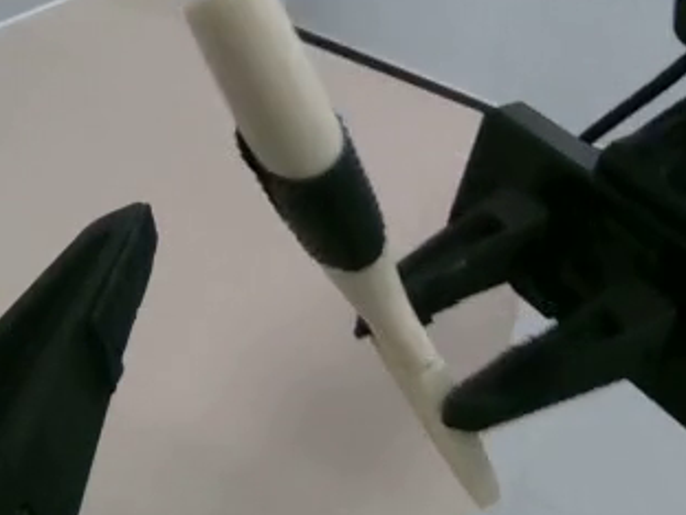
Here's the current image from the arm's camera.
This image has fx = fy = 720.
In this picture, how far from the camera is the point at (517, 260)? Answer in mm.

233

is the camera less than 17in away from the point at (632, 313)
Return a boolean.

true

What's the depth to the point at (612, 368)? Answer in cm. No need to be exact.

19

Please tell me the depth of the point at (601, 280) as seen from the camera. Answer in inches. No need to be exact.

9

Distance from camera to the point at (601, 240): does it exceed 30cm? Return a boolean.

false

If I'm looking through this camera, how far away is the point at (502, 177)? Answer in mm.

244

